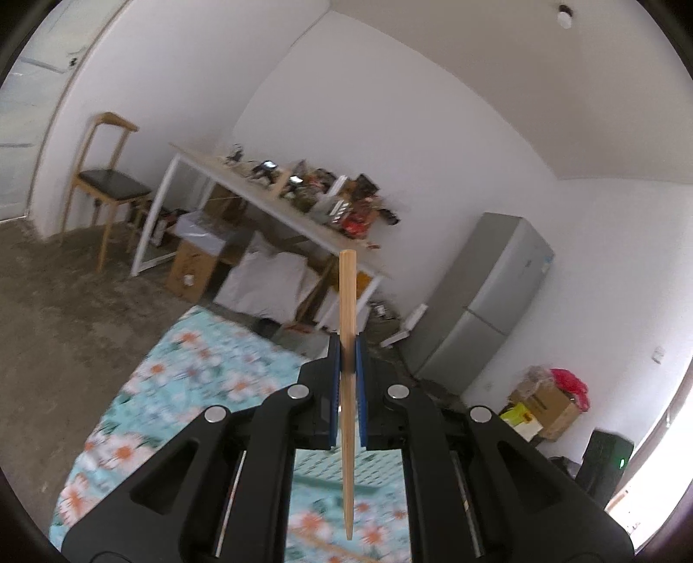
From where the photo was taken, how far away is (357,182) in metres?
1.897

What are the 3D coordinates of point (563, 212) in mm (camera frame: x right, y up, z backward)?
(2283, 670, -2092)

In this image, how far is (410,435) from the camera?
2.43 inches

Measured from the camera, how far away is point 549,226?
7.263ft

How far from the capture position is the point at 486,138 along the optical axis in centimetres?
220.9

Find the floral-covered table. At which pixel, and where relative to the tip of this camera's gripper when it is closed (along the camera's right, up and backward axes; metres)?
(195, 372), offset (-0.247, -0.120, -0.226)

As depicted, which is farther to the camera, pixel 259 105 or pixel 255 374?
pixel 259 105

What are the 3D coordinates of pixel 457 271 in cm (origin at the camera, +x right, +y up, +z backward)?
(100.3, 4.1, -232.7)

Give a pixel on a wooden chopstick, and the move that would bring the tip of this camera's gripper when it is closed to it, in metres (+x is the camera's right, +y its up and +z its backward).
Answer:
(347, 298), offset (0.000, 0.025, 0.017)

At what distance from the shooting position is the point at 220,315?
135.5 cm

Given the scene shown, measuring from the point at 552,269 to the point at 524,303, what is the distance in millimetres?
469

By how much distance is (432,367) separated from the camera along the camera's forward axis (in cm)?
205.3

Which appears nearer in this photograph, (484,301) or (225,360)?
(225,360)

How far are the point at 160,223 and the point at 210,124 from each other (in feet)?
3.211

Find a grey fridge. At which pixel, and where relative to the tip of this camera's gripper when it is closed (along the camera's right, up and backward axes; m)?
[489,298], offset (1.137, -0.149, -1.803)

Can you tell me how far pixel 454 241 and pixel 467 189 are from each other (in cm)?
53.6

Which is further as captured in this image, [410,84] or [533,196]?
[533,196]

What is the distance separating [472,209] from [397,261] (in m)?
0.932

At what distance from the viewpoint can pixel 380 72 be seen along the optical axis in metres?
2.010

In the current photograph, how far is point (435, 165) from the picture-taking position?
2.249m
